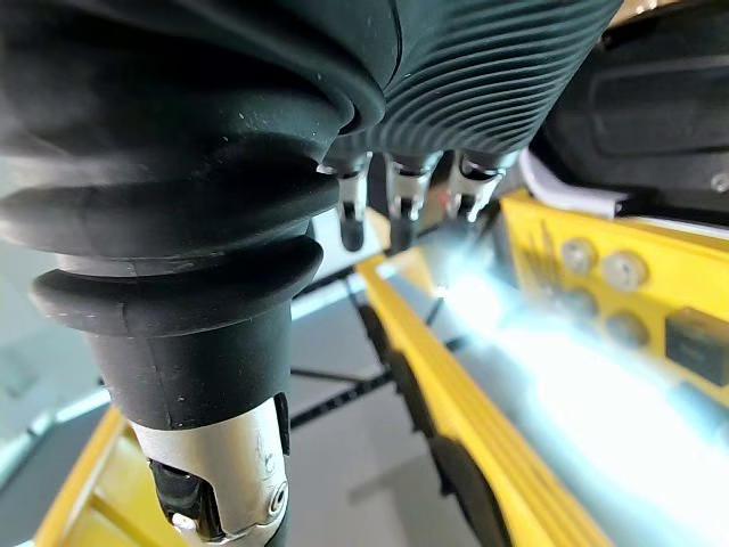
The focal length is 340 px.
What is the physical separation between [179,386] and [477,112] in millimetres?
98

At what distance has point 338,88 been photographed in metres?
0.064

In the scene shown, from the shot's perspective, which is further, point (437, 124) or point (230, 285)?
point (437, 124)

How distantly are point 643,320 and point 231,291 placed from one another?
85.7 cm

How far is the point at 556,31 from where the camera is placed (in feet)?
0.232

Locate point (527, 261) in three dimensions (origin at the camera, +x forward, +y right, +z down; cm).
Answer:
(93.7, 46.8, -6.9)

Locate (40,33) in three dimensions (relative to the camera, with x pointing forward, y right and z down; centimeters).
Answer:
(3.6, -3.5, -2.8)

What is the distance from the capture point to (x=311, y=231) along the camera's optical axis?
0.288 feet

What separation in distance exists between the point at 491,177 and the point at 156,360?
136mm

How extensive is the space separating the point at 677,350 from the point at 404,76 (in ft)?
2.680

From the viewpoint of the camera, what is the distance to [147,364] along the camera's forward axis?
68 mm

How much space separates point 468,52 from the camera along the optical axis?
72 mm

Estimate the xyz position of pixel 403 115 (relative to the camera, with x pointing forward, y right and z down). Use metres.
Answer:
(0.090, 0.013, -0.045)

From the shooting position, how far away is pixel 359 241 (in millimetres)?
180

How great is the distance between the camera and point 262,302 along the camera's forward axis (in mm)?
66

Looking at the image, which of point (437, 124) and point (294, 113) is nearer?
point (294, 113)

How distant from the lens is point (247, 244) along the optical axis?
6.3cm

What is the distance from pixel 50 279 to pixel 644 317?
2.868ft

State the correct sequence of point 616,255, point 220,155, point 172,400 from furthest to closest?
point 616,255
point 172,400
point 220,155

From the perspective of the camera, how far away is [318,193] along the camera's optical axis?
6.9 cm

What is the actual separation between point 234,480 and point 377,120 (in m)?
0.093

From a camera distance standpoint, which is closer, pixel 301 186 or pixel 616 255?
pixel 301 186

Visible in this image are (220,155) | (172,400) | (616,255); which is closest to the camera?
(220,155)
